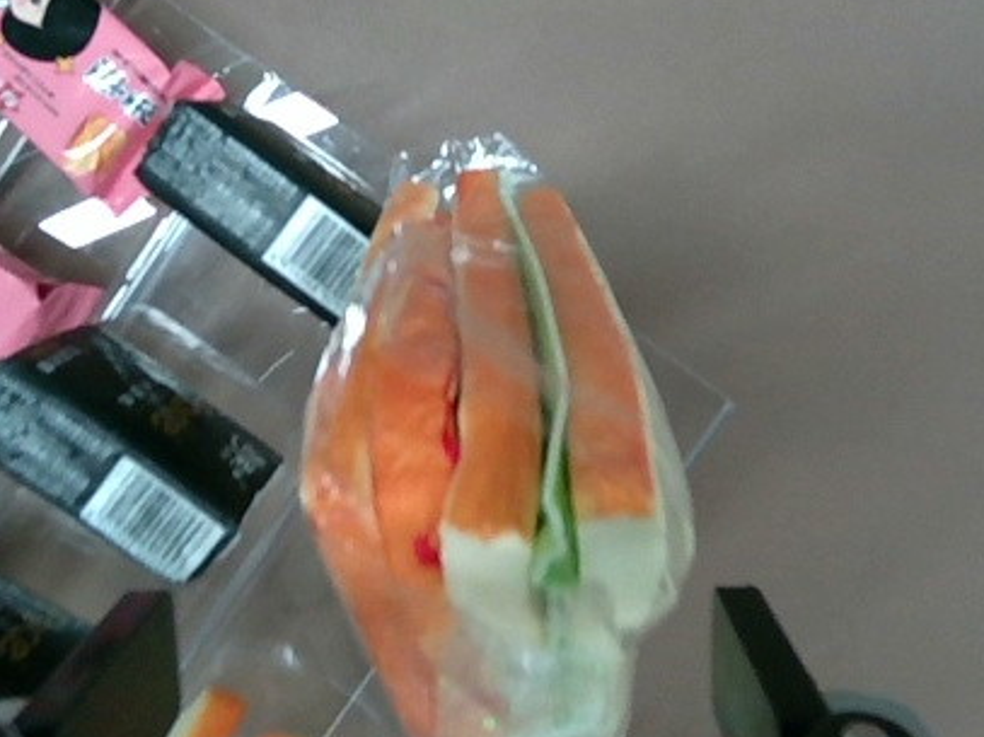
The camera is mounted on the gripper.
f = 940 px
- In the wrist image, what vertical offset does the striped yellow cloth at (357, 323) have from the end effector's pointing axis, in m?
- This image doesn't seem to have a striped yellow cloth in it.
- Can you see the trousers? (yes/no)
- no
- Point to a sandwich.
- (496, 482)
